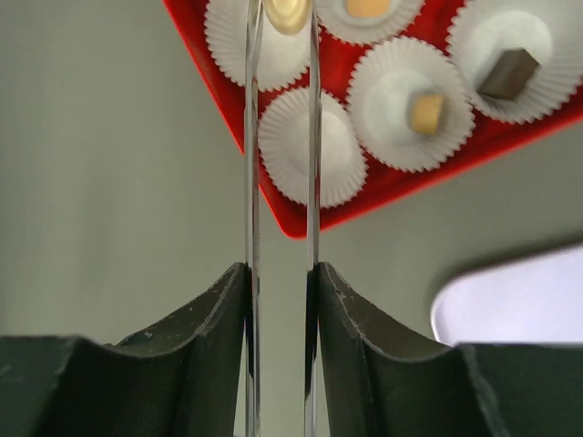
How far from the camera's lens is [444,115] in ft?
0.713

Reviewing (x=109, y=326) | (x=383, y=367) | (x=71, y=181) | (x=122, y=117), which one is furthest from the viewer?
(x=109, y=326)

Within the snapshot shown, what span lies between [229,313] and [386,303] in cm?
21.1

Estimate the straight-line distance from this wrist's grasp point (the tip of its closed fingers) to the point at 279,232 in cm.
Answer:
13.3

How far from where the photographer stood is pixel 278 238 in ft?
0.928

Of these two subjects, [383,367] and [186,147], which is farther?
[186,147]

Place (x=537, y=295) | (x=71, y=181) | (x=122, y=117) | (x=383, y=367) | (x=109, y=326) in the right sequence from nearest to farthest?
(x=383, y=367), (x=537, y=295), (x=122, y=117), (x=71, y=181), (x=109, y=326)

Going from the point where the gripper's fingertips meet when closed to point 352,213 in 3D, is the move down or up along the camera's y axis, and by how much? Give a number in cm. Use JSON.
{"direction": "up", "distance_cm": 2.5}

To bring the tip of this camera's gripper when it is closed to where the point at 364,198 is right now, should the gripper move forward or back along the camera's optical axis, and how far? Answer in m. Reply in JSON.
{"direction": "forward", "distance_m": 0.079}

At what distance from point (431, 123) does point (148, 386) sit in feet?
0.712

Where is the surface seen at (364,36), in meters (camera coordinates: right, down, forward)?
(0.044, -0.111, 0.212)

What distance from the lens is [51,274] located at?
34.0cm

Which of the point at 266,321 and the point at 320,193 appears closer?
the point at 320,193

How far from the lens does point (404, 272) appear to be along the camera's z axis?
270mm

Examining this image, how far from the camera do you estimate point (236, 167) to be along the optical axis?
27.4 centimetres

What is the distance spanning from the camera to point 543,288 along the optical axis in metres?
0.251

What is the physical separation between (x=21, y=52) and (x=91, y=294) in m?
0.214

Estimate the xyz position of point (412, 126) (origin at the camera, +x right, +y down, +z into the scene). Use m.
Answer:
(0.076, -0.060, 0.225)

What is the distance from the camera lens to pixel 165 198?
0.293m

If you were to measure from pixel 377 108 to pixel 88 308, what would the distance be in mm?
317

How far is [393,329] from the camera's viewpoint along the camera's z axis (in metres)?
0.082

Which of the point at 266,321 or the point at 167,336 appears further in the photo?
the point at 266,321

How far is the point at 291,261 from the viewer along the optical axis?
0.940 ft

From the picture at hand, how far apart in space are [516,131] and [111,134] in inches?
11.36

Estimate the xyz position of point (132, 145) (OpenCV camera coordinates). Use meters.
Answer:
(-0.128, -0.062, 0.286)

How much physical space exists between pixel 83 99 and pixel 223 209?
0.471 ft

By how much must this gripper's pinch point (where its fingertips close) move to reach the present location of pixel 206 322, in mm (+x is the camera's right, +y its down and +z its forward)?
(-16, 4, -65)
